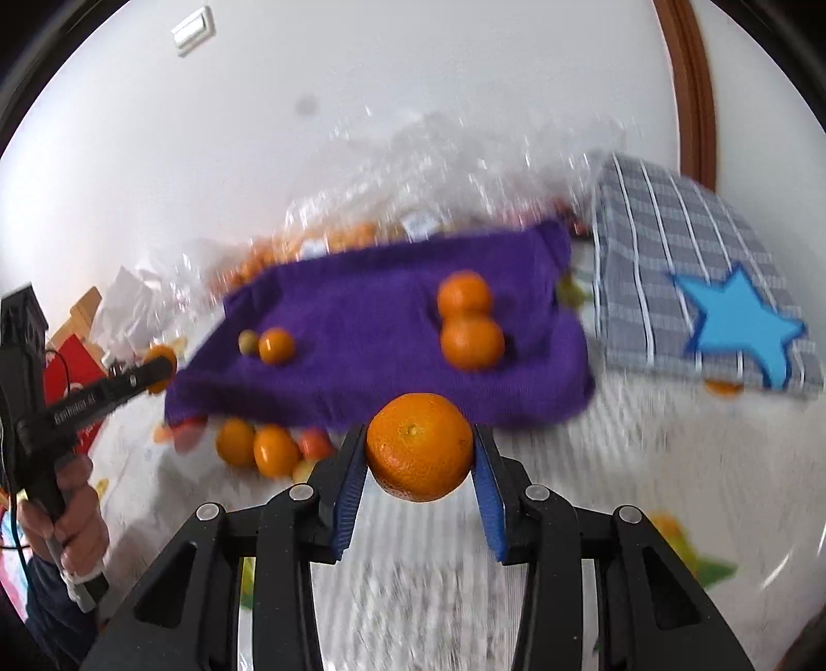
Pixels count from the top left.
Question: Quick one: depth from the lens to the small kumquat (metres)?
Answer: around 0.261 meters

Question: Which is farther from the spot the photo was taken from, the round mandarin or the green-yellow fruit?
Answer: the green-yellow fruit

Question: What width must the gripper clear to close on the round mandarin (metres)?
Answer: around 0.037 meters

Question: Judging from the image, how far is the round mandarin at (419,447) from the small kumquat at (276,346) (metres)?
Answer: around 0.208 meters

